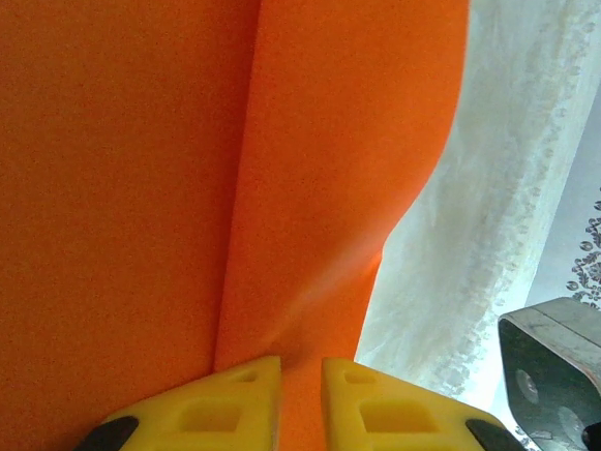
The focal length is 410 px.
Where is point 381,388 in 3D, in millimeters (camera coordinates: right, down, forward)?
(15, 29, 73)

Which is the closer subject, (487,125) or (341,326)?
(341,326)

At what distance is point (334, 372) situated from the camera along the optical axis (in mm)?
80

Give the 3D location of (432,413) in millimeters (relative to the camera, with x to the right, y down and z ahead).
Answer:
(21, 30, 65)

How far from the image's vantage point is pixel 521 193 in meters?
0.30

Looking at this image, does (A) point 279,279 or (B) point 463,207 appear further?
(B) point 463,207

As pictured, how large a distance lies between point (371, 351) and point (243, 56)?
11.6 cm

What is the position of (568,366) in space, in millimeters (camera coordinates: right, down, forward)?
(65, 34, 98)

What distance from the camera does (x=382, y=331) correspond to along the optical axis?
151mm

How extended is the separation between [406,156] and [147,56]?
73mm

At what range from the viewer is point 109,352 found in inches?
2.43

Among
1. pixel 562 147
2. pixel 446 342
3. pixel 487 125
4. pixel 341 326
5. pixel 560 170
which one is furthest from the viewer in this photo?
pixel 560 170

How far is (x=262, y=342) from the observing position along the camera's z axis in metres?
0.09

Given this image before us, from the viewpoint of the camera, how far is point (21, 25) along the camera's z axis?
0.140 ft

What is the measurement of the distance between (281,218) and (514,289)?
40.9 cm

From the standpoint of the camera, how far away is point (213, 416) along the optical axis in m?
0.07

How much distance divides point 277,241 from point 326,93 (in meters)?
0.03

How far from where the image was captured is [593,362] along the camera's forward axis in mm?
95

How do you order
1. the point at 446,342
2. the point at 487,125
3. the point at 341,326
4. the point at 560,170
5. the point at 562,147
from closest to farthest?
1. the point at 341,326
2. the point at 487,125
3. the point at 446,342
4. the point at 562,147
5. the point at 560,170

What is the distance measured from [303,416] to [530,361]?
0.215 ft

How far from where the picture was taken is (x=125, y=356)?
6.4 cm

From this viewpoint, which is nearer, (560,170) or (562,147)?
(562,147)

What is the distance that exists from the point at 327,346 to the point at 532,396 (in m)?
0.07
